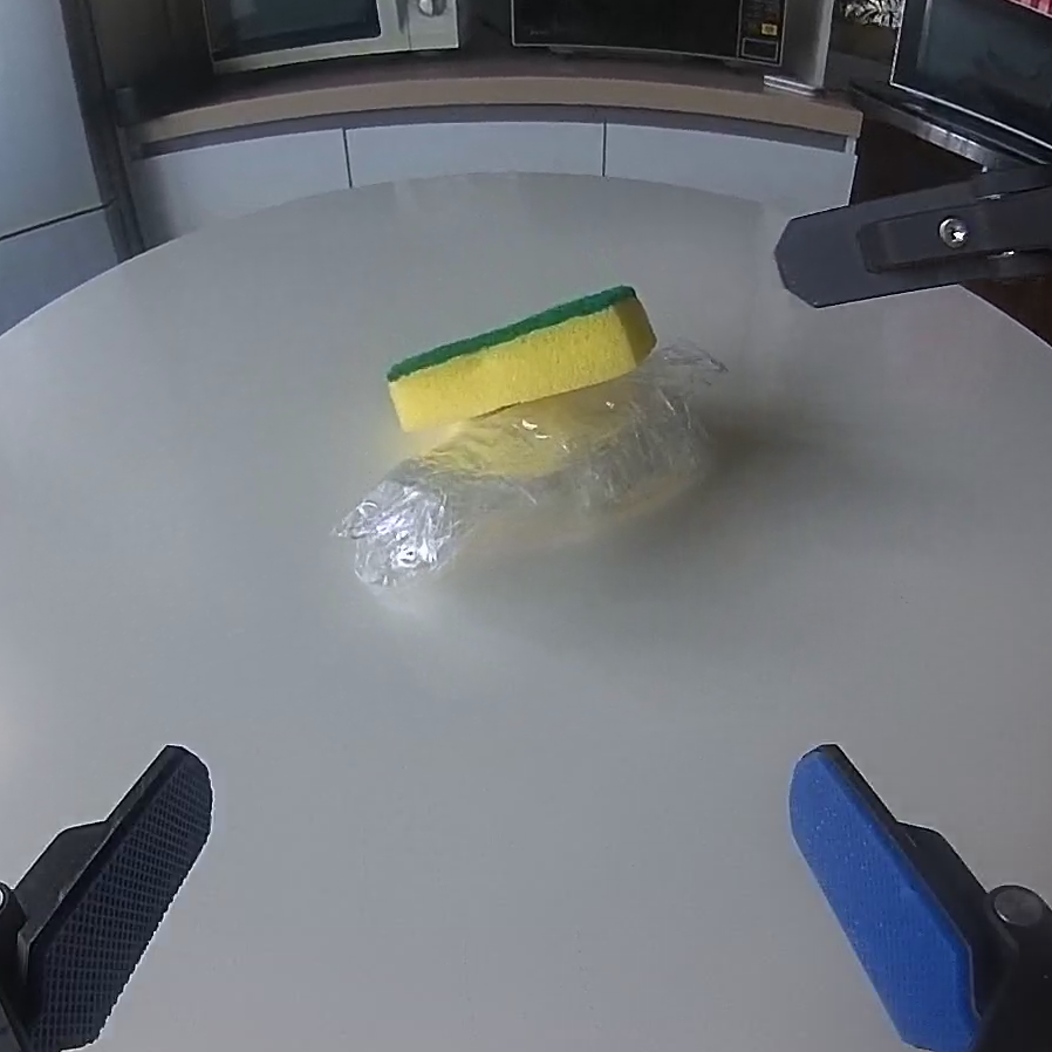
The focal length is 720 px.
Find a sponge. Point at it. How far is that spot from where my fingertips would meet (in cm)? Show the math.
Where the fingertips would meet: at (497, 745), depth: about 13.1 cm
Sponge: at (589, 341), depth: about 23.0 cm
Ahead = object depth - fingertip depth = 23.0 - 13.1 = 9.9 cm
Right of the fingertips: about 3.0 cm
Down from the fingertips: about -10.6 cm
Straight-line distance = sqrt(ahead^2 + right^2 + down^2) = sqrt(9.9^2 + 3.0^2 + (-10.6)^2) = 14.8 cm
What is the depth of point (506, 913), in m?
0.17
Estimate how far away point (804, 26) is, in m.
0.89
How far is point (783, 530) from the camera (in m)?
0.25
